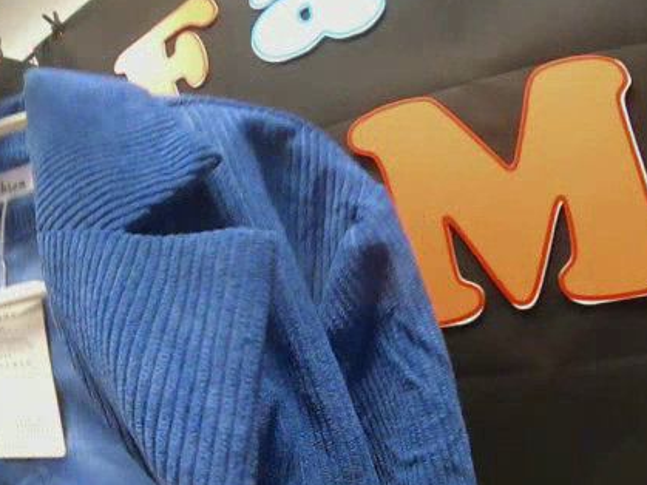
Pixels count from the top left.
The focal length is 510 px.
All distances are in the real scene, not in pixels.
**Between the point at <426, 85> and the point at <252, 339>, what's the distance? Roughly is fine.**
Around 56 cm.

**distance camera the point at <250, 198>
Roughly is fine.**
Around 19 cm.

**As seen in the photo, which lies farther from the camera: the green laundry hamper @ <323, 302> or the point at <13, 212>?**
Green laundry hamper not visible.

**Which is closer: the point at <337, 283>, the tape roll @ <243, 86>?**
Tape roll not found.

